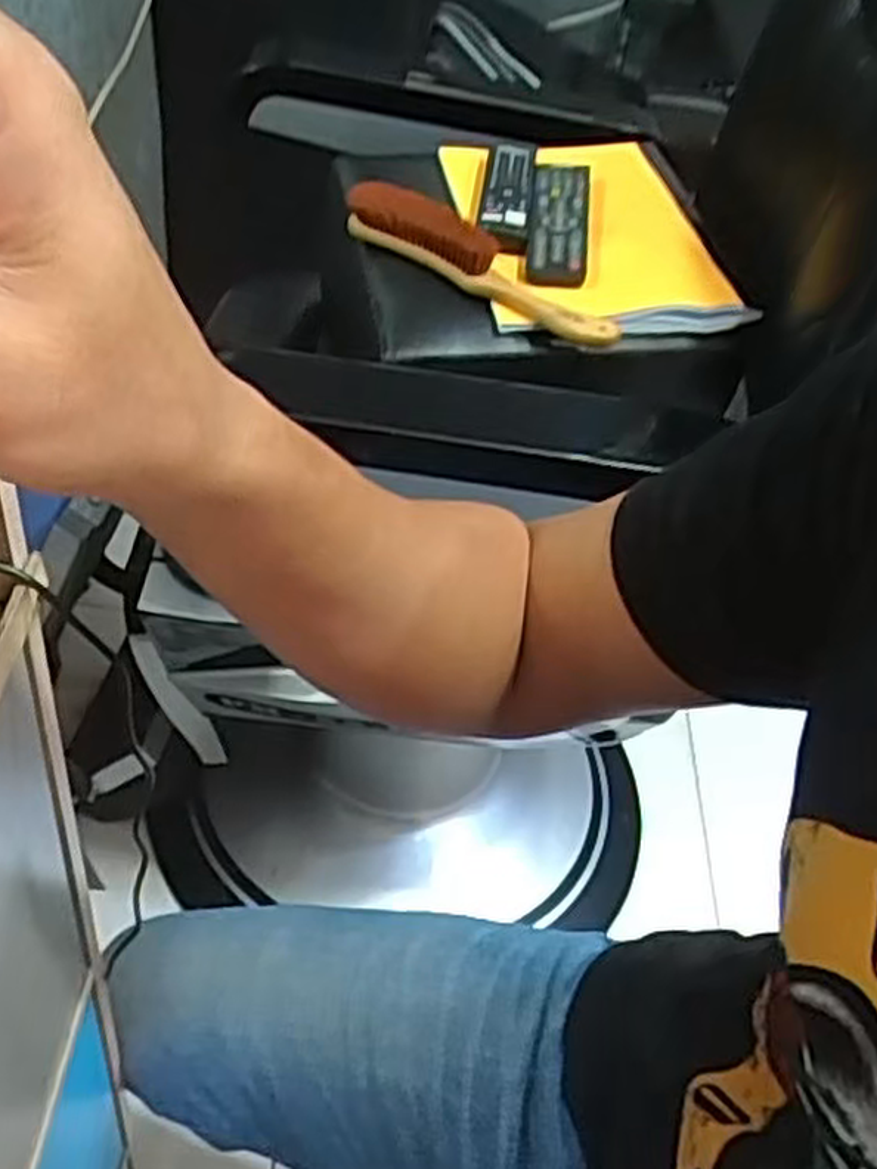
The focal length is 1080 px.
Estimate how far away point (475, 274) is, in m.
0.844
